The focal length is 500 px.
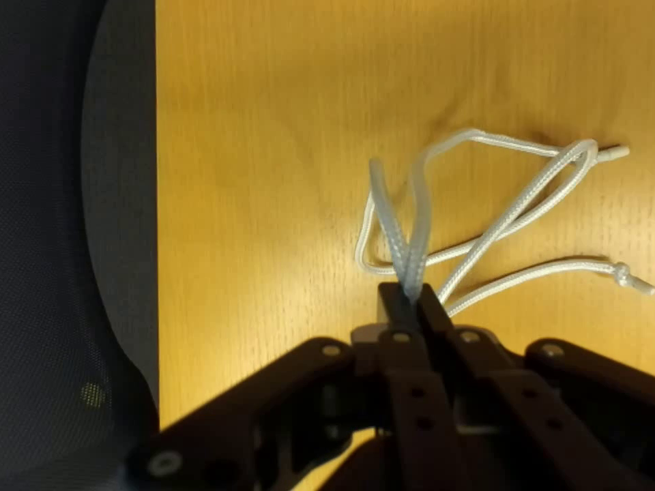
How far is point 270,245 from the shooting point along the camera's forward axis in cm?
36.0

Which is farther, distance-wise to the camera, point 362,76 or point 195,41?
point 195,41

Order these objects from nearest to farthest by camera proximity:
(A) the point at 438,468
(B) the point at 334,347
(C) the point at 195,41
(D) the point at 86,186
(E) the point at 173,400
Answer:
(A) the point at 438,468 < (B) the point at 334,347 < (C) the point at 195,41 < (E) the point at 173,400 < (D) the point at 86,186

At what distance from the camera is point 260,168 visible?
0.35 meters

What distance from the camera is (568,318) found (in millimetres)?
321

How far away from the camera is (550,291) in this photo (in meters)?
0.32

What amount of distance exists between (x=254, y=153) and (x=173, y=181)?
0.07 metres

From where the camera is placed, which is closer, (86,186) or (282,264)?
(282,264)

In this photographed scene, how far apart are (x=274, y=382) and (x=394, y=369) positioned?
0.03 m

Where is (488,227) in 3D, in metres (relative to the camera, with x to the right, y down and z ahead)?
(0.102, -0.012, 0.321)

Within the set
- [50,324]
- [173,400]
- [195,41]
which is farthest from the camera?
[50,324]

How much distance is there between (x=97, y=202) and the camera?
0.49 m

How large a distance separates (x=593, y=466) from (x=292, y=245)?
0.29 meters

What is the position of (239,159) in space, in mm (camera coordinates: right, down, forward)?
(-63, -61, 354)

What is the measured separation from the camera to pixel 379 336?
0.13 m

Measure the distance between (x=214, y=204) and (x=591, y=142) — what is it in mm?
248

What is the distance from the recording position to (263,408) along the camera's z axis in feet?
0.32

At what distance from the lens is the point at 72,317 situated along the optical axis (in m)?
0.47

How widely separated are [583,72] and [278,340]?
0.865ft

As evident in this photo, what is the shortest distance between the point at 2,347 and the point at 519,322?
388 millimetres

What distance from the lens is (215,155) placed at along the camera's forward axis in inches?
14.08

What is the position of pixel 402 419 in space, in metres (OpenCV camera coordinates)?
(0.013, 0.031, 0.090)

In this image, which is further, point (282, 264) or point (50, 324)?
point (50, 324)
